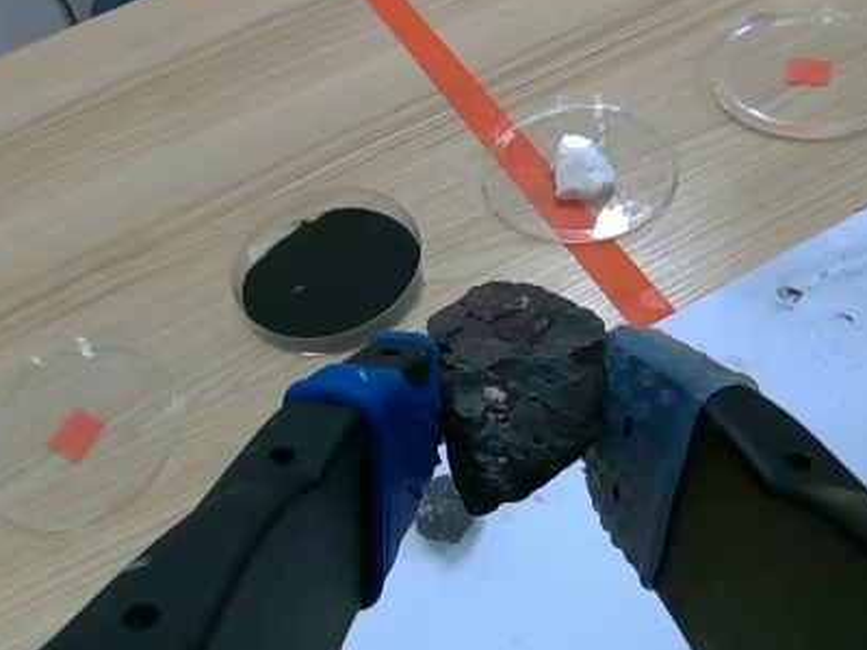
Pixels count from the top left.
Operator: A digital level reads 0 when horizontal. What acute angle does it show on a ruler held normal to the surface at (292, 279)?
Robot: 88°
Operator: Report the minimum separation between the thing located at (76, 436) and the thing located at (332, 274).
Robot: 0.075 meters
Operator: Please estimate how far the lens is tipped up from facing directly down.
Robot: 37°
